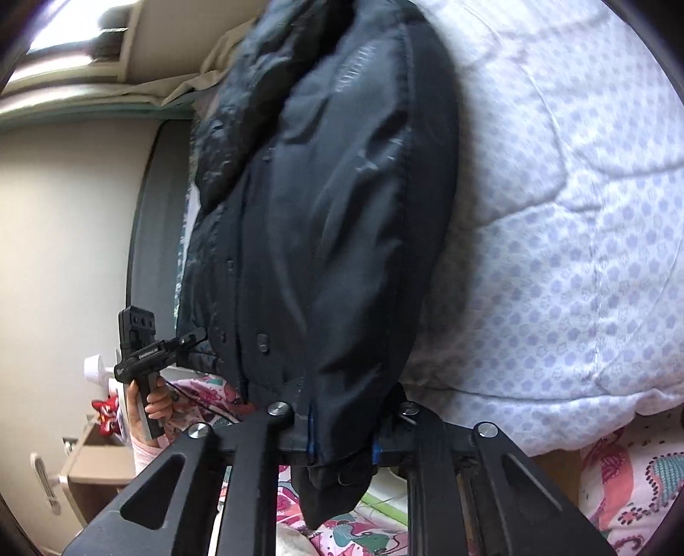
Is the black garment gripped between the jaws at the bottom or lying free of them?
It is gripped between the jaws.
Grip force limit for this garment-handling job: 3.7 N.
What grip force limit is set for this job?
3.7 N
distance camera the spot at pixel (237, 178)
Give it in centimeters. Use a full sentence.
The estimated depth of the spot at pixel (237, 178) from the camera is 26.7 cm.
What's the camera's distance to the spot at pixel (125, 350)? Give it in centimeters. Use a full sentence.
The spot at pixel (125, 350) sits 30.2 cm from the camera.
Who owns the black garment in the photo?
Can't tell from the photo.
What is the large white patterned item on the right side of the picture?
It is a quilted blanket or bed cover.
Of the spot at pixel (468, 141) and the point at (158, 223), is the latter farther from the camera? True or false?
True
